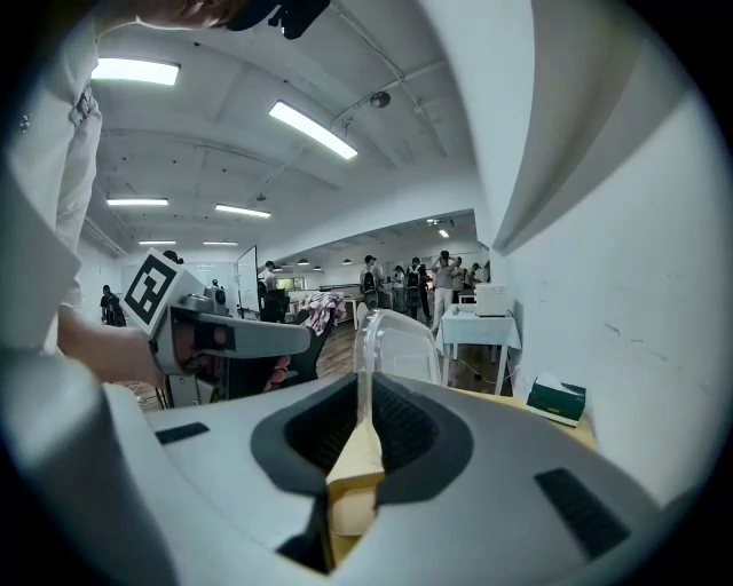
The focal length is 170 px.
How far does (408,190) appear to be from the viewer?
2822mm

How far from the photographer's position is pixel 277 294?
8.242 feet

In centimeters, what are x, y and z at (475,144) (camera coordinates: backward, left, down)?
(-139.6, -123.4, -164.9)

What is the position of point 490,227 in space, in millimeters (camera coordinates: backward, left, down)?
(-2136, -1832, -945)

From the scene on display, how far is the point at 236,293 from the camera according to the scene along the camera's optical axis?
510.4 cm

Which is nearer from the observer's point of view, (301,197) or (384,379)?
(384,379)

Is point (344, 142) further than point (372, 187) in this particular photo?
No

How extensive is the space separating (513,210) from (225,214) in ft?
20.797

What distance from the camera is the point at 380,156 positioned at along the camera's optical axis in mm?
2664

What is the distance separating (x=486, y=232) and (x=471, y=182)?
0.852 meters

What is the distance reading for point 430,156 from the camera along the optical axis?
98.34 inches

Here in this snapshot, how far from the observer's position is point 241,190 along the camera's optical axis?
125.48 inches

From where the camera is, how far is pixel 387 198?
3.071 metres

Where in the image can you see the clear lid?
(401, 342)

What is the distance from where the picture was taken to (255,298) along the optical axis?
2.087 metres

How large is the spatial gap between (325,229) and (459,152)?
127.98 inches

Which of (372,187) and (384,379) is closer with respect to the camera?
(384,379)

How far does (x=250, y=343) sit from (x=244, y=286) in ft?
9.734
